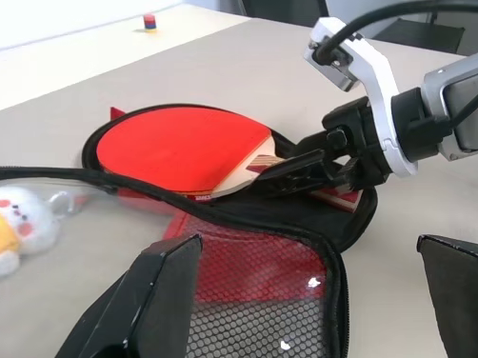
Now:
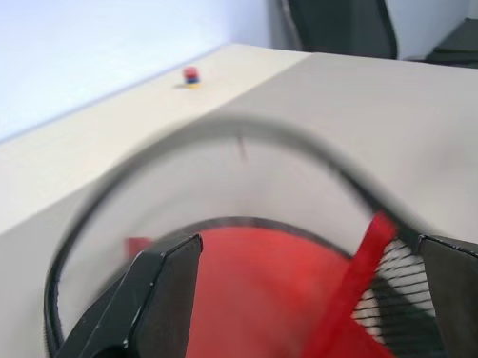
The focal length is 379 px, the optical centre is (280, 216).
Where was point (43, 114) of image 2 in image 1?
[12, 39]
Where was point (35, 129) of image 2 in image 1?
[6, 50]
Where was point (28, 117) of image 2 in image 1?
out of view
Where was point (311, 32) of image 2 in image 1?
[255, 4]
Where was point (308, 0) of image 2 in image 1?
out of view
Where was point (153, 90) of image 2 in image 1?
[114, 32]
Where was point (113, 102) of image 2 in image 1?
[77, 37]
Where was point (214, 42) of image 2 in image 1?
[168, 0]
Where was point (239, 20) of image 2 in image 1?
out of view
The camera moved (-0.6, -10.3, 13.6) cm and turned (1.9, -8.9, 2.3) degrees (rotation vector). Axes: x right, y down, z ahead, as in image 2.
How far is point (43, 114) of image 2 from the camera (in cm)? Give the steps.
In image 1: (12, 39)
Lens distortion: too large to triangulate
Estimated depth ≈ 52.0 cm
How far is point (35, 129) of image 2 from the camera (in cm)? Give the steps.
In image 1: (6, 50)
Lens distortion: too large to triangulate
Estimated depth ≈ 50.5 cm
